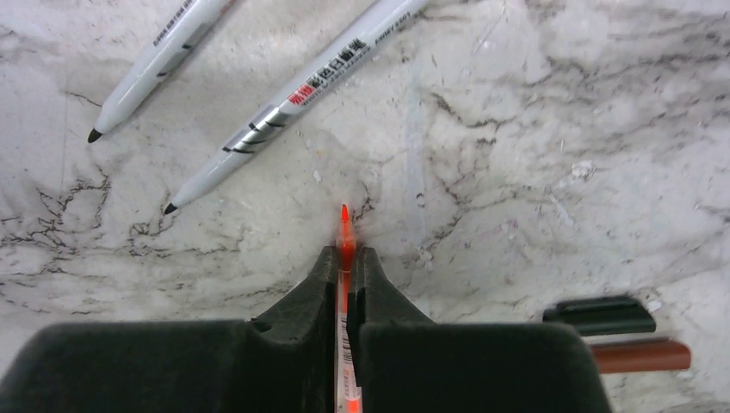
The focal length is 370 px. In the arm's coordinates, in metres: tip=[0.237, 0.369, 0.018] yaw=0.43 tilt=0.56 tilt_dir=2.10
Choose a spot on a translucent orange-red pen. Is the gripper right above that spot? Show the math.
Translucent orange-red pen: pixel (344, 235)
Spot straight below the gripper: (351, 251)
Gap right in the image: about -0.002 m
Gap up in the image: about 0.007 m
Image right, in the arm's axes = (cos(yaw), sin(yaw)) = (cos(0.43), sin(0.43)) = (0.909, 0.417)
Image up, in the arm's axes = (-sin(yaw), cos(yaw)) = (-0.417, 0.909)
Move = gap right * image right + gap up * image up = -0.002 * (0.909, 0.417) + 0.007 * (-0.417, 0.909) = (-0.005, 0.006) m
Goal = tip + move = (0.237, 0.369) + (-0.005, 0.006) = (0.232, 0.375) m
Length of the move = sqrt((-0.005)^2 + 0.006^2) = 0.008 m
Lined up (within 0.02 m)? 0.008 < 0.02, so yes
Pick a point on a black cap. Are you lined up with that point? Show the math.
Black cap: pixel (600, 316)
Spot straight below the gripper: (351, 251)
Gap right in the image: about 0.103 m
Gap up in the image: about -0.027 m
Image right, in the arm's axes = (cos(yaw), sin(yaw)) = (cos(0.43), sin(0.43)) = (0.909, 0.417)
Image up, in the arm's axes = (-sin(yaw), cos(yaw)) = (-0.417, 0.909)
Move = gap right * image right + gap up * image up = 0.103 * (0.909, 0.417) + (-0.027) * (-0.417, 0.909) = (0.105, 0.018) m
Goal = tip + move = (0.237, 0.369) + (0.105, 0.018) = (0.342, 0.387) m
Length of the move = sqrt(0.105^2 + 0.018^2) = 0.107 m
Lined up (within 0.02 m)? 0.107 >= 0.02, so no
